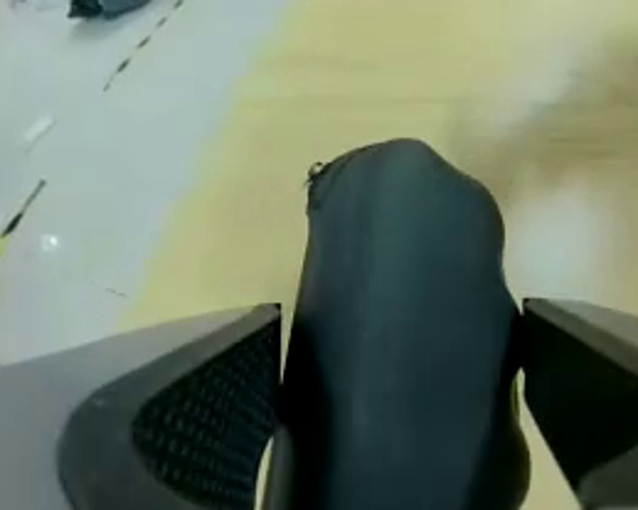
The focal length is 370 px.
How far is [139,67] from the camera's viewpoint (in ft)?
4.97

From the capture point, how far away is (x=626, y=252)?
0.17 meters

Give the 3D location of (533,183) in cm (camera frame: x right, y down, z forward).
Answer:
(12.9, -3.7, 20.1)

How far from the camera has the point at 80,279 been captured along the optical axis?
3.733 feet

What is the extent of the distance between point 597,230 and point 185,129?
1.36 metres

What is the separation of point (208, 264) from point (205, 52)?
158.7 cm

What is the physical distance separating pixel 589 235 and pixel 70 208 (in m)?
1.49

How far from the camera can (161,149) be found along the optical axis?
128.2 cm

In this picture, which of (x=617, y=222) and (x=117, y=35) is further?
(x=117, y=35)

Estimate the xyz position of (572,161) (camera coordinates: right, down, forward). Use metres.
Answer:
(0.161, -0.051, 0.200)

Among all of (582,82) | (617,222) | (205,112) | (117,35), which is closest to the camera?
(617,222)

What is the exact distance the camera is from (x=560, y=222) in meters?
0.19

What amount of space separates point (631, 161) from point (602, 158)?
0.074 feet

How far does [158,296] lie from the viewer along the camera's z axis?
21.7cm

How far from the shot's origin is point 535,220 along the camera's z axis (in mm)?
193

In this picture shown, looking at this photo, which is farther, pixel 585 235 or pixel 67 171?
pixel 67 171

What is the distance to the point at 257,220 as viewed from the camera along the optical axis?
0.22m
